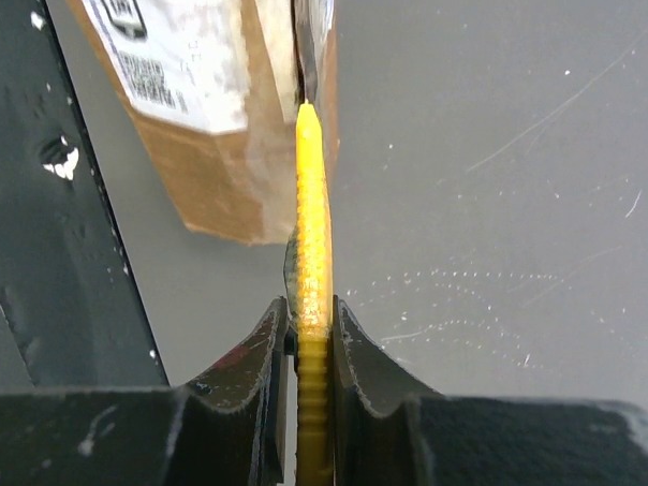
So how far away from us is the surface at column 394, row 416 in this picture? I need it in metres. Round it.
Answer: Approximately 0.04 m.
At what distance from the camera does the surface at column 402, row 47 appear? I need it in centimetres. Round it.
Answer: The depth is 31 cm.
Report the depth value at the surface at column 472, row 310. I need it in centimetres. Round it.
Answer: 37 cm from the camera.
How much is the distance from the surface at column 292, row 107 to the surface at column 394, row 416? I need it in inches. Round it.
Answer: Best guess: 5 in.
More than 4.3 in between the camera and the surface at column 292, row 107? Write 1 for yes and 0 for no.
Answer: 1
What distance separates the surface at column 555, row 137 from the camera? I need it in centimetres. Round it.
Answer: About 39 cm.
